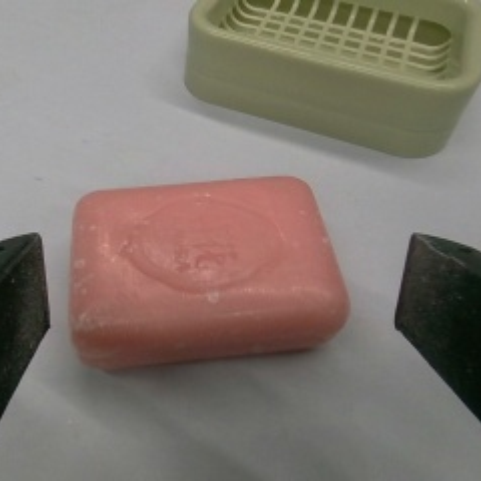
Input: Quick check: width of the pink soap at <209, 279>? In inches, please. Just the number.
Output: 2.9
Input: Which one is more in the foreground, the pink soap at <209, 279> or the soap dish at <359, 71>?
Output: pink soap
